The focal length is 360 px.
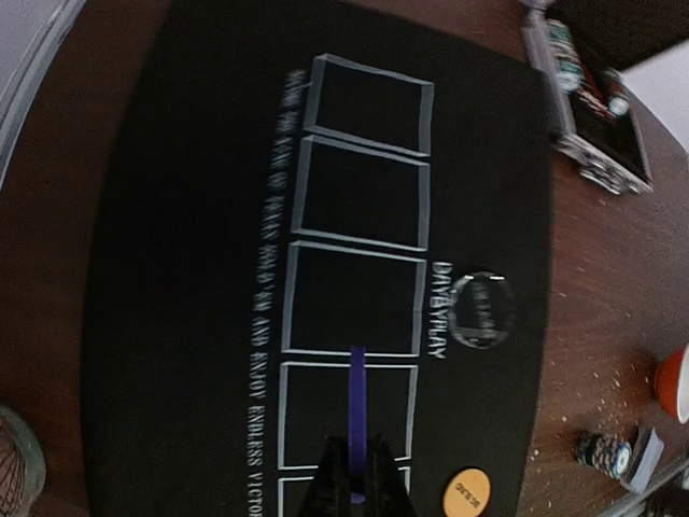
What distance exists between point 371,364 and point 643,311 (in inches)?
16.95

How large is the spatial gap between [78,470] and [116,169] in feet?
0.639

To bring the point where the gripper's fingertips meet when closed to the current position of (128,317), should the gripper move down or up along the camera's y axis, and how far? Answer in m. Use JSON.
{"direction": "up", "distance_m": 0.024}

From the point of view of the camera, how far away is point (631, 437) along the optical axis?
14.62 inches

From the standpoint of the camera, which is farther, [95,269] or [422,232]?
[422,232]

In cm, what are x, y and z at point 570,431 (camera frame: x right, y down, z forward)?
(23.2, 17.5, 31.7)

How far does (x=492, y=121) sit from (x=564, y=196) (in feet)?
0.412

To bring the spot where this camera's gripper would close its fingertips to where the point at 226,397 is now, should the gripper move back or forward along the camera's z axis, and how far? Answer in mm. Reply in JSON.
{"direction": "forward", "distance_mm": 105}

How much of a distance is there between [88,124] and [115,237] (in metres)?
0.087

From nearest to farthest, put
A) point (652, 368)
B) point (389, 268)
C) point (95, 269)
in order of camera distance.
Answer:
1. point (95, 269)
2. point (389, 268)
3. point (652, 368)

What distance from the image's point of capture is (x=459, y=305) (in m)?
0.268

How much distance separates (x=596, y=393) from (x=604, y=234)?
0.192m

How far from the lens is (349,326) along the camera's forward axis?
0.236 meters

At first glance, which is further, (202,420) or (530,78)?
(530,78)

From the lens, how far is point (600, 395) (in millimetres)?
343

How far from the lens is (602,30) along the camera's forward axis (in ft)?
1.148

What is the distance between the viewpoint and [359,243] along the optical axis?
0.804 ft

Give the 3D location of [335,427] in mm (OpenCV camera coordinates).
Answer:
(-13, 103, 222)

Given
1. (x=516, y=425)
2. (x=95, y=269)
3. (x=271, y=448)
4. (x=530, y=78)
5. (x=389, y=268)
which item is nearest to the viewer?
(x=95, y=269)

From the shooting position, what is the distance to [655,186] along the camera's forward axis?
1.542 feet

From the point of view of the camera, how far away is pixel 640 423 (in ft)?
1.257

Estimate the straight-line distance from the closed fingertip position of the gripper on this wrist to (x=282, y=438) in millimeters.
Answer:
134

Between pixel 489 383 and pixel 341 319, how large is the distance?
5.44 inches

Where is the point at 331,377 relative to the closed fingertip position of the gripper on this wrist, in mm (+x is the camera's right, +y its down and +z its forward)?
(-16, 18, 133)

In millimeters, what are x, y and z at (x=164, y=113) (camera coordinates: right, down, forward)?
(-126, -103, 202)

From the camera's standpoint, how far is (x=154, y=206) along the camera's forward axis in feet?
0.643

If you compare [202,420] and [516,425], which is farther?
[516,425]
